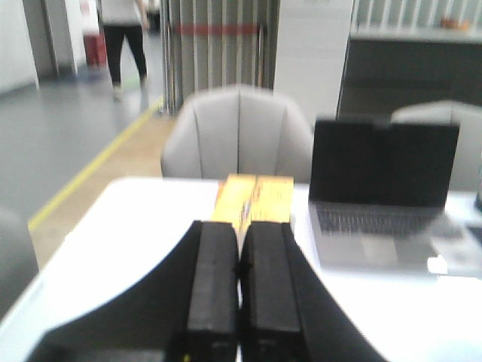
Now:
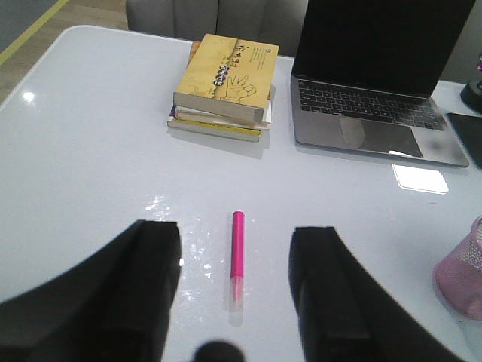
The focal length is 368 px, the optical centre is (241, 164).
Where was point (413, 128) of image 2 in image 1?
[433, 239]
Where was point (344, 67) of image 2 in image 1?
[355, 189]
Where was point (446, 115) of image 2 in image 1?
[464, 223]
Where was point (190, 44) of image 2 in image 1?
[217, 184]
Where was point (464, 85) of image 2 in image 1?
[475, 194]
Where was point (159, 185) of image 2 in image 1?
hidden
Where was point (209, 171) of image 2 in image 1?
hidden
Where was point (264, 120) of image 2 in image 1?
hidden
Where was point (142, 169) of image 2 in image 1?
hidden
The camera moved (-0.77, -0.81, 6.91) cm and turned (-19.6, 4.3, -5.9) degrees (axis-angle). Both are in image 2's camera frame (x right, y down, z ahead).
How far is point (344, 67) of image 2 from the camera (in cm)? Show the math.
Same point in image 1: (355, 189)
Lens distortion: small
Without the rotation = (355, 189) rotated by (19.6, -4.3, 5.9) degrees = (332, 72)
Parallax in x = 332 − 344 = -12 px
Pixels from centre = 332 − 241 = 91 px
Depth = (focal length × move right − pixels from centre × move ahead) / parallax = (368 × (-0.77) − 91 × 6.91) / (-12) = (-283.36 − 628.81) / (-12) = -912.17 / (-12) = 76.0 cm
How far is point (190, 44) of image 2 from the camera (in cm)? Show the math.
Same point in image 1: (217, 184)
Lens distortion: small
Without the rotation = (217, 184) rotated by (19.6, -4.3, 5.9) degrees = (192, 51)
Parallax in y = 51 − 44 = 7 px, too small to triangulate
Depth by eye ≈ 80.4 cm
